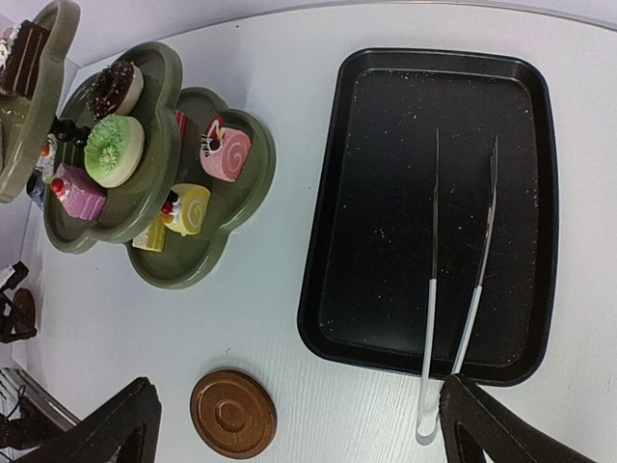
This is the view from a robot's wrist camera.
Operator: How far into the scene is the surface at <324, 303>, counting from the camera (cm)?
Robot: 33
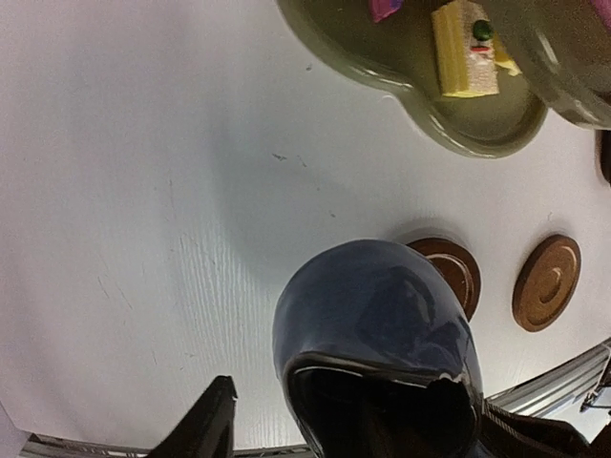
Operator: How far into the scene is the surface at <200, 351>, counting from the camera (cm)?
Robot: 23
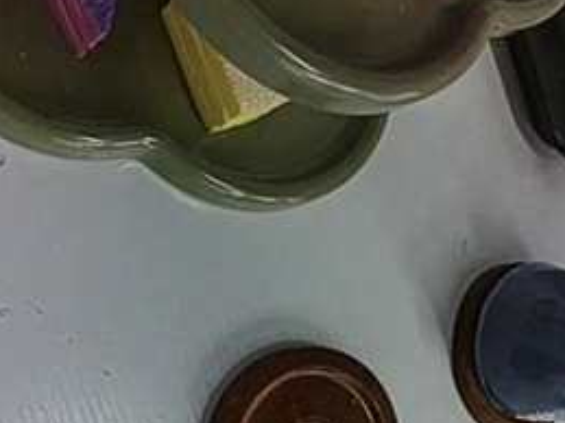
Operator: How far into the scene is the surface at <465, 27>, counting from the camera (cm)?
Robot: 26
